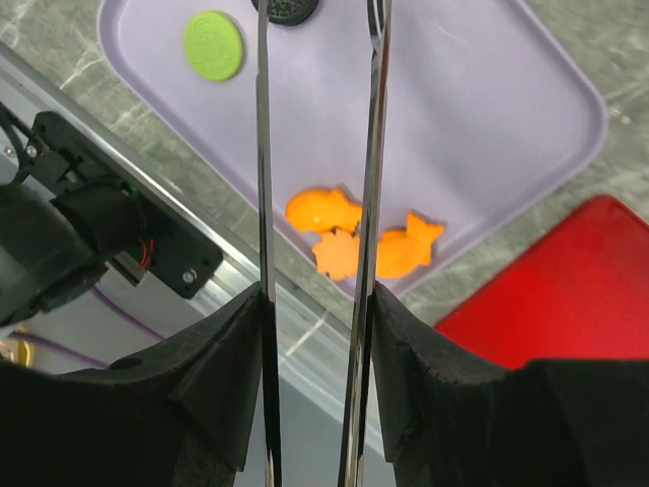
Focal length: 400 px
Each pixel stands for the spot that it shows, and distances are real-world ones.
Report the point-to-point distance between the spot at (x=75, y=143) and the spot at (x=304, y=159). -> 20.4 cm or so.
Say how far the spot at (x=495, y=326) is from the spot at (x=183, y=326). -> 29.9 cm or so.
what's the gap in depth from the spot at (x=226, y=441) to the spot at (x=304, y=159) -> Around 20.7 cm, I think.
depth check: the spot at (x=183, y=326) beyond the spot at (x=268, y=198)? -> yes
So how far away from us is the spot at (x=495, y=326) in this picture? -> It's 32.1 cm away.
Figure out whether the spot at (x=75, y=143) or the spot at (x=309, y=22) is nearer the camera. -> Looks like the spot at (x=309, y=22).
